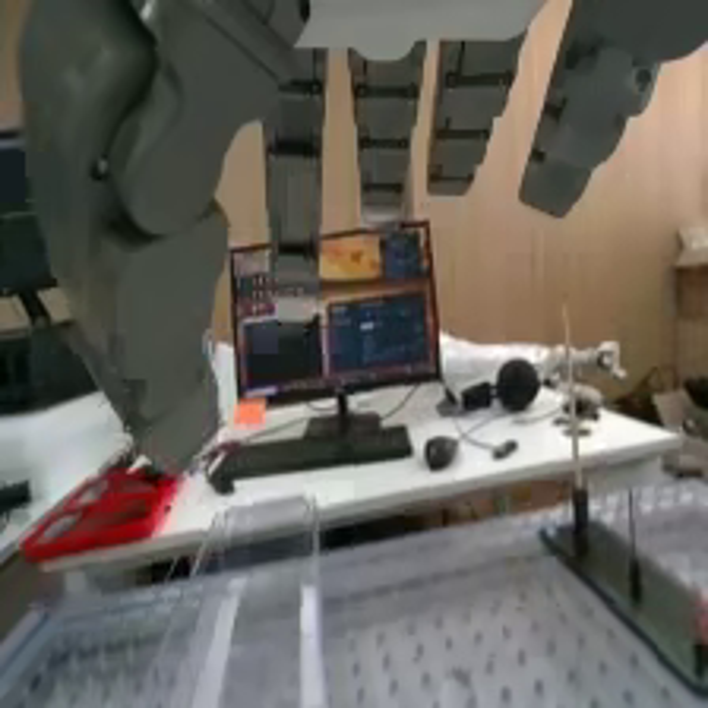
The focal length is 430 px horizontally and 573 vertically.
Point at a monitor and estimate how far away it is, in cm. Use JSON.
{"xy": [374, 314], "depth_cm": 111.2}
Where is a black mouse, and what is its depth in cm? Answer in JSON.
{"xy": [440, 453], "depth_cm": 83.8}
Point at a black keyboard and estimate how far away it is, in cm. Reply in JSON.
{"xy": [387, 444], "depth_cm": 94.8}
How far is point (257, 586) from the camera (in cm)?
43.0
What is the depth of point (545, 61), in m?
2.62
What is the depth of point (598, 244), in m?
2.77
